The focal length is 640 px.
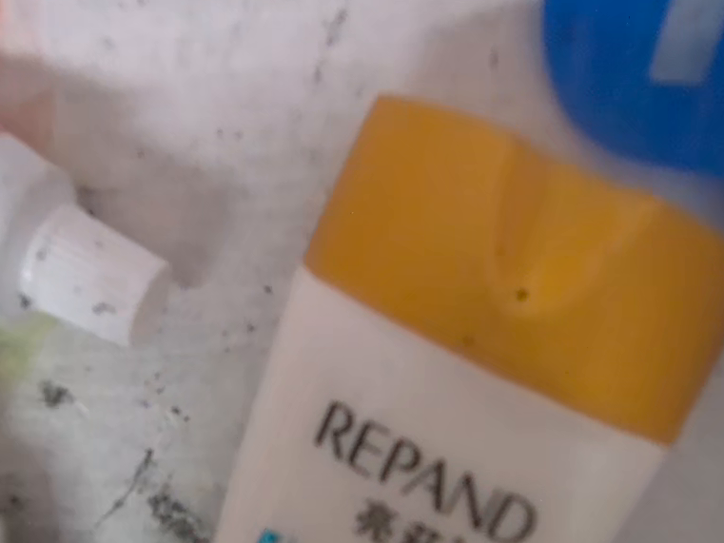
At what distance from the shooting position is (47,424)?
0.086 meters

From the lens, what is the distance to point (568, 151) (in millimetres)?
81

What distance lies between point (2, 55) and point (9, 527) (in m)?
0.061

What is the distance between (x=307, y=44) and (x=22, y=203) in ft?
0.122

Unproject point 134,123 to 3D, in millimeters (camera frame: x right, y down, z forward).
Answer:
(-29, -17, 83)

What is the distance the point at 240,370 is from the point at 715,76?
6.3 cm

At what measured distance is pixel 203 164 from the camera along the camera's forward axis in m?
0.083

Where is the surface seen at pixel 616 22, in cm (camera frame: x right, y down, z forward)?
(2.7, -2.4, 7.7)

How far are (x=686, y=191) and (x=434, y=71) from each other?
0.032 m

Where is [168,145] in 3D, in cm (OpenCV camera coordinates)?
(-2.5, -1.4, 8.3)

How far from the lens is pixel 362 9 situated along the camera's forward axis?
81 millimetres

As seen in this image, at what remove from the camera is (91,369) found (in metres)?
0.086

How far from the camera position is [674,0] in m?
0.077

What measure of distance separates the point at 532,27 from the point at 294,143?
0.097 ft

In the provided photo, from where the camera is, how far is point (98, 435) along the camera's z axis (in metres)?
0.086

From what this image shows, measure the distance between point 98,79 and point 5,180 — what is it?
18 mm

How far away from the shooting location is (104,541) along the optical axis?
88 mm

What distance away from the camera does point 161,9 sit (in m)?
0.081
